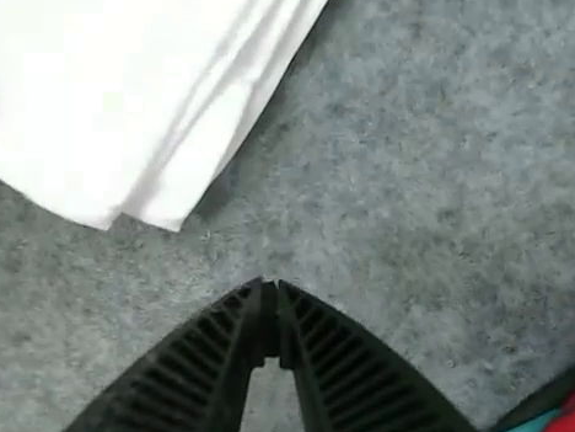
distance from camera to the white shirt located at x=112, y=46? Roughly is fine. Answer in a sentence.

The white shirt located at x=112, y=46 sits about 151mm away.

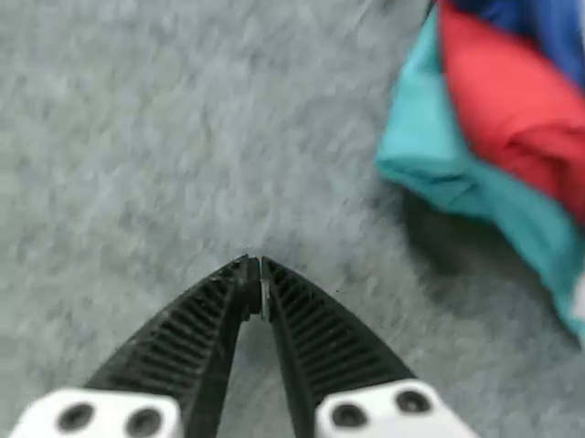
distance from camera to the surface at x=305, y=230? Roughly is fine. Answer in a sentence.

The surface at x=305, y=230 sits about 152mm away.

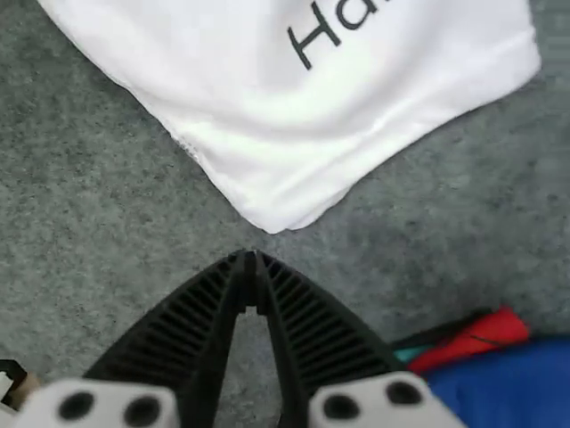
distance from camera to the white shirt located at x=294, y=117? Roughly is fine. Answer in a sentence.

The white shirt located at x=294, y=117 sits about 187mm away.

